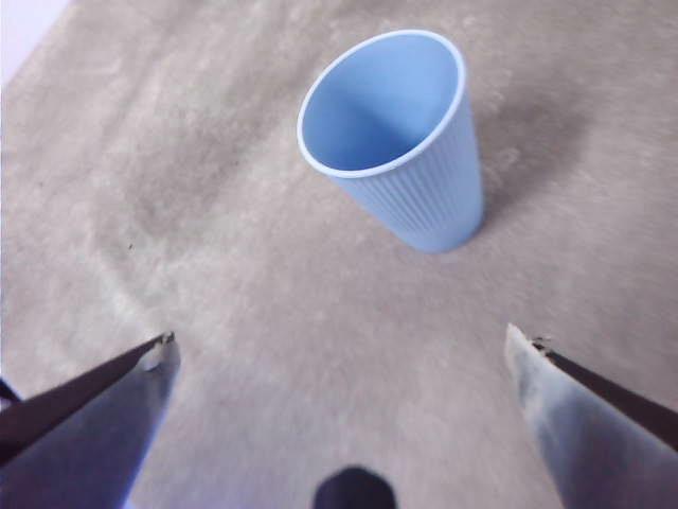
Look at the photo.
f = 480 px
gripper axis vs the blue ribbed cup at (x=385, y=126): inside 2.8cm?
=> No.
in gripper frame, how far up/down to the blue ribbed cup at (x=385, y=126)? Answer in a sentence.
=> The up/down offset of the blue ribbed cup at (x=385, y=126) from the tool axis, in the tool frame, is 0.042m up.
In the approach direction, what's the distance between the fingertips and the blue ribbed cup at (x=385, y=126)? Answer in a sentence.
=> Only counting the approach direction, the blue ribbed cup at (x=385, y=126) is forward of the fingertip plane by 0.155m.
